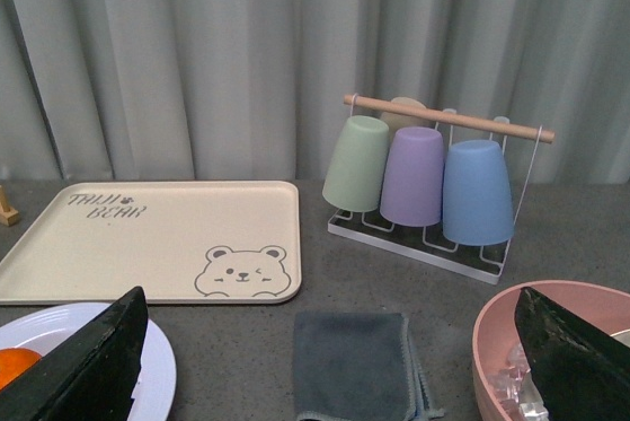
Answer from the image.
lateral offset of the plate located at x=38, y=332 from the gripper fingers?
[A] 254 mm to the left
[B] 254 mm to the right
A
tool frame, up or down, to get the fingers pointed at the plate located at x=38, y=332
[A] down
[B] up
A
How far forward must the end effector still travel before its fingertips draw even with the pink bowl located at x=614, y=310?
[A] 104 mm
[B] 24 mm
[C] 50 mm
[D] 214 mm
D
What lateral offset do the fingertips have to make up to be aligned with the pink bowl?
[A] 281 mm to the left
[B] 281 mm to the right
B
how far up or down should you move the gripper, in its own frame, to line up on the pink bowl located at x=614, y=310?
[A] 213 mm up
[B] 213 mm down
B
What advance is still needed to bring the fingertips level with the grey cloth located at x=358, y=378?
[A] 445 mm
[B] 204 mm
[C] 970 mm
B
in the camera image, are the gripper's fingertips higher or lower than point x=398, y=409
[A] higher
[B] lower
A
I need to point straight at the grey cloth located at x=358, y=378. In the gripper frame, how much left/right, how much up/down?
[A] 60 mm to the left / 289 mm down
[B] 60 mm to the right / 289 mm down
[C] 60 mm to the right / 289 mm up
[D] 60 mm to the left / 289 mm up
B
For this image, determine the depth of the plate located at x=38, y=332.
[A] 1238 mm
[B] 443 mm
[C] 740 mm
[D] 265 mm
B
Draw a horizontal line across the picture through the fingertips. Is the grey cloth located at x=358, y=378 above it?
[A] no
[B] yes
A
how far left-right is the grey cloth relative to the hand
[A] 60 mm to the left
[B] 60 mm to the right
B
